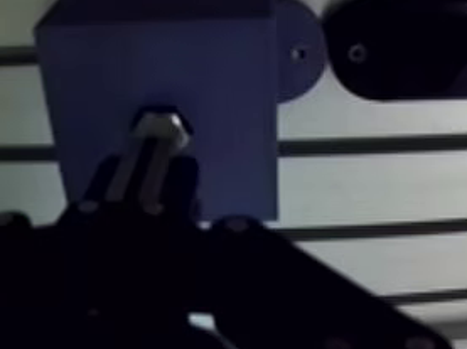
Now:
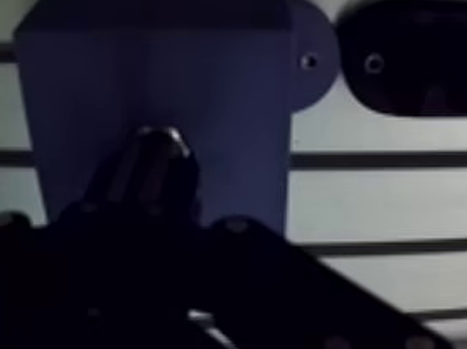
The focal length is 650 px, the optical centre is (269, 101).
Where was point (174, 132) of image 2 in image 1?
[175, 118]
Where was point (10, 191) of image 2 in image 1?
[34, 185]
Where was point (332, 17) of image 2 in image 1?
[319, 13]
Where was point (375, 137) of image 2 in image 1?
[361, 123]
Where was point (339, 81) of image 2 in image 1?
[327, 72]
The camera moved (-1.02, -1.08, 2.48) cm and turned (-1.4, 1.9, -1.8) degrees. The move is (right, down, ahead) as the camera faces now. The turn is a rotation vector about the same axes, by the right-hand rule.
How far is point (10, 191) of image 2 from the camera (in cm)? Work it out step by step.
Match in image 1: (34, 185)
Lens distortion: too large to triangulate
Depth ≈ 27.1 cm
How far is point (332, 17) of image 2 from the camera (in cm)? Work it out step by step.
Match in image 1: (319, 13)
Lens distortion: small
Corrected for the turn = (319, 13) rotated by (1.4, -1.9, 1.8) degrees = (300, -2)
Shift in x = 300 − 332 = -32 px
Pixels from centre = 300 − 269 = 31 px
Depth = (focal length × move right − pixels from centre × move ahead) / shift = (650 × (-1.02) − 31 × 2.48) / (-32) = (-663 − 76.88) / (-32) = -739.88 / (-32) = 23.1 cm
